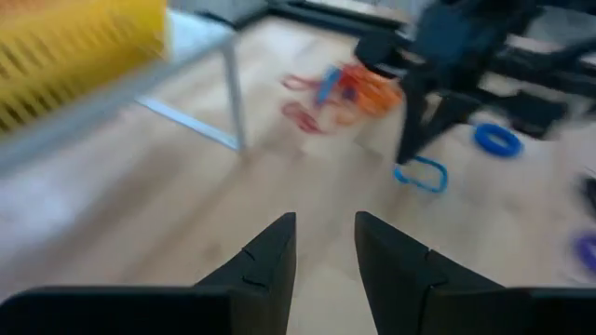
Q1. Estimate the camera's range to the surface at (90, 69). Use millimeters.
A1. 178 millimeters.

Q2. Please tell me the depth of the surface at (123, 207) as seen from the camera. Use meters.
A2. 0.299 meters.

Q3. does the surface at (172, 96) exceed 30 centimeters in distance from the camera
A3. Yes.

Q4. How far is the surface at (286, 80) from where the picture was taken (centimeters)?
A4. 46.6 centimeters.

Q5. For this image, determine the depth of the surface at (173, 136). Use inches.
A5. 14.7 inches.

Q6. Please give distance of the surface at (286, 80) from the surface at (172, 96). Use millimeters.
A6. 169 millimeters.

